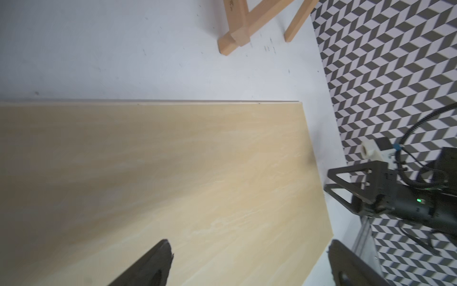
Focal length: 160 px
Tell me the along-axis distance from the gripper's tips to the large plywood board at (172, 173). Around 8.1 centimetres forward.
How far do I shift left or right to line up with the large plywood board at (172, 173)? It comes to 6.9 centimetres left.
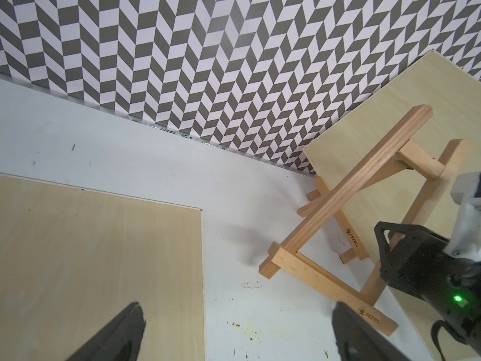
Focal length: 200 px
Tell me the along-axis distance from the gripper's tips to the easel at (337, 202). Around 16.3 centimetres forward.
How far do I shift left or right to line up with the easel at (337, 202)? It comes to 14.9 centimetres right.
